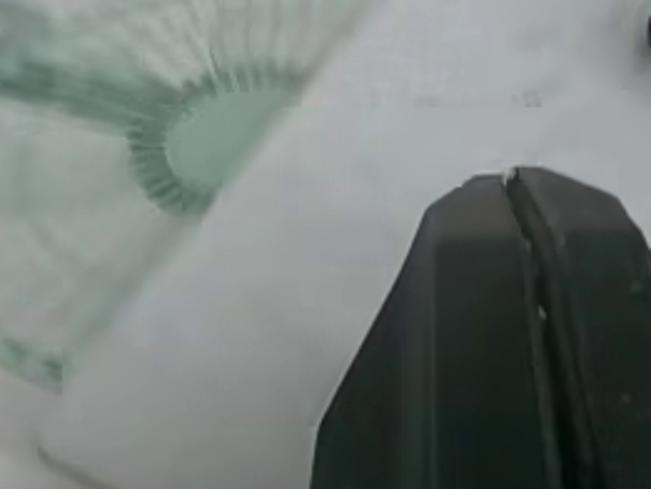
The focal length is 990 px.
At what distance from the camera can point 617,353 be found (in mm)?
65

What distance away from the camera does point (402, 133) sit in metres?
0.16

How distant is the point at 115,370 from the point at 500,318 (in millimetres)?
78

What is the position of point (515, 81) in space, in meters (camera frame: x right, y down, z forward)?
(0.033, -0.029, 0.171)

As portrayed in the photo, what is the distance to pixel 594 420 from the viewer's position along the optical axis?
0.06 m

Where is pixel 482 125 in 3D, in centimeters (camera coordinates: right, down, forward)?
(2.6, -2.0, 16.1)

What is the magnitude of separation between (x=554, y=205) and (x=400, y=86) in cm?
9.4

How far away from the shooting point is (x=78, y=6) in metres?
0.21

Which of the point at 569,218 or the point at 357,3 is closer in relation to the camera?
the point at 569,218

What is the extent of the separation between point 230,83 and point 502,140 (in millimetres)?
54

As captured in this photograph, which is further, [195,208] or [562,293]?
[195,208]

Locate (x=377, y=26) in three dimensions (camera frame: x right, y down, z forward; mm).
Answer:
(10, -41, 185)

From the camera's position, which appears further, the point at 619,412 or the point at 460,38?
the point at 460,38

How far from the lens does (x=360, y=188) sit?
0.15 meters

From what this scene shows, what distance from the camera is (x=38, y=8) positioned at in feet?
0.69

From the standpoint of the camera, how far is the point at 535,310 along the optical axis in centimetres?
7.0

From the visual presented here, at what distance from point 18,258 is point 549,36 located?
9.9 cm

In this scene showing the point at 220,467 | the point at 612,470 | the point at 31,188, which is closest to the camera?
the point at 612,470

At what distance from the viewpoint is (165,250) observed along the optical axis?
153 mm

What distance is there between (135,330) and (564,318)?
8.4 cm

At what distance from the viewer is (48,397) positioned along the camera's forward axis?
0.450ft

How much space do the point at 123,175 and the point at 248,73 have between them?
34mm

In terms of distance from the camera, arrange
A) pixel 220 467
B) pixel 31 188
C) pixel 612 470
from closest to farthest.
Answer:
pixel 612 470, pixel 220 467, pixel 31 188
